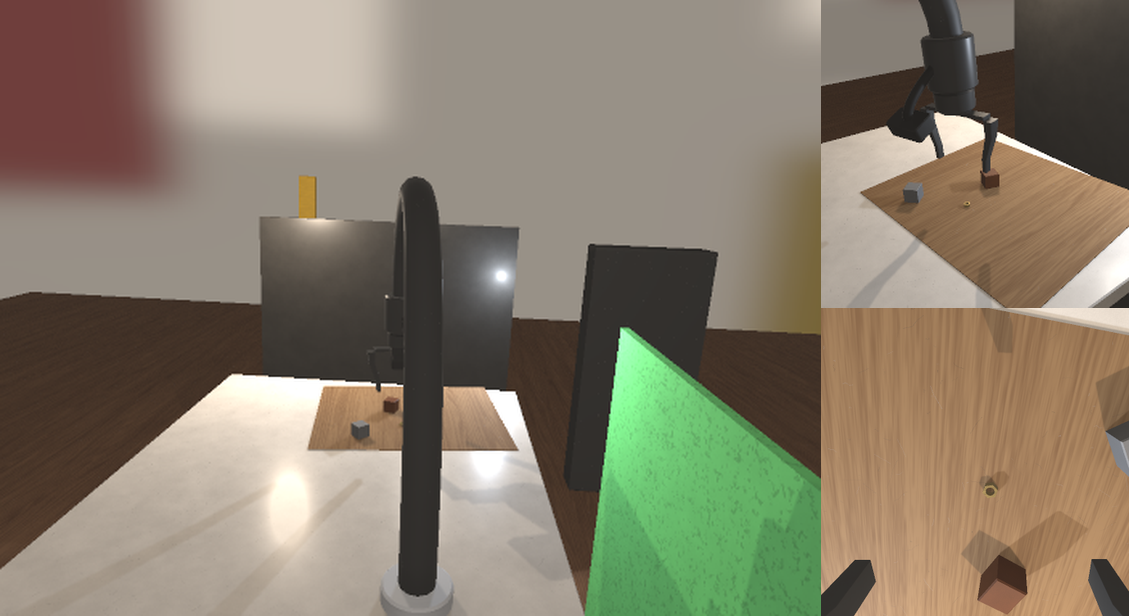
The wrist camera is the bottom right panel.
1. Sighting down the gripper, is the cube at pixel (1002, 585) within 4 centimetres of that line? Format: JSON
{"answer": false}
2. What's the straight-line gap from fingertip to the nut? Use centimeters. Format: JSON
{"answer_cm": 7.9}
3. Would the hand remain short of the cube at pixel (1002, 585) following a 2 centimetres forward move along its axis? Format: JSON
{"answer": true}
